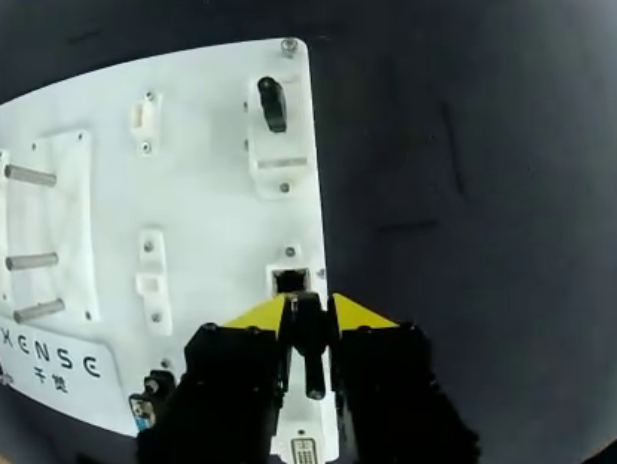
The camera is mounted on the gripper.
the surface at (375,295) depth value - 170 mm.
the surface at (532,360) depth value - 175 mm.
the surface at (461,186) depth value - 170 mm.
